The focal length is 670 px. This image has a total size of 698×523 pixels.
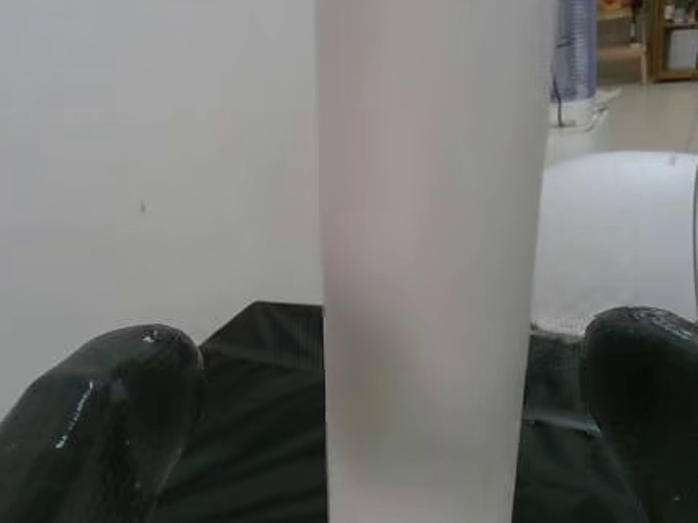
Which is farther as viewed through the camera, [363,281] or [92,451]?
[363,281]

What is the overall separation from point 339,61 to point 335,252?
2.6cm

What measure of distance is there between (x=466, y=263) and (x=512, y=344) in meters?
0.017

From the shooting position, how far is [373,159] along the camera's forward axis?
0.089 metres

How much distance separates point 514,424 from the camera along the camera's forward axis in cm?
10.5

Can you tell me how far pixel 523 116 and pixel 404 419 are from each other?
0.148 ft

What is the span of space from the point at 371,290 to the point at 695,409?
4.2 centimetres

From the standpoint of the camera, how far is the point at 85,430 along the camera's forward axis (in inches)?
2.53

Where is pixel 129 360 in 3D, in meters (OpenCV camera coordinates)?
(-0.026, 0.012, 0.078)

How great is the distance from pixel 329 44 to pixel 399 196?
0.072 ft

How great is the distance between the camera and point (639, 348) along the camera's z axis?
87mm

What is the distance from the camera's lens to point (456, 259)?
0.090 m

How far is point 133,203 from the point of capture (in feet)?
2.077

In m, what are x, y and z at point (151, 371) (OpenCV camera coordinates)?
(-0.025, 0.014, 0.081)

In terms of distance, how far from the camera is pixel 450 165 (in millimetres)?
87

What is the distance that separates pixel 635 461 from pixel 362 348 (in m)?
0.039

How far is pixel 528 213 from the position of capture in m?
0.094

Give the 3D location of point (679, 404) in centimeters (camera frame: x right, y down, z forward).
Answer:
(3.9, 1.7, 8.0)

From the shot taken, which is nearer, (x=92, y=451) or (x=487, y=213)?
(x=92, y=451)

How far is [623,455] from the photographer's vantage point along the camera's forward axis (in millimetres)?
91

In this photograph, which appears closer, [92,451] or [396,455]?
[92,451]
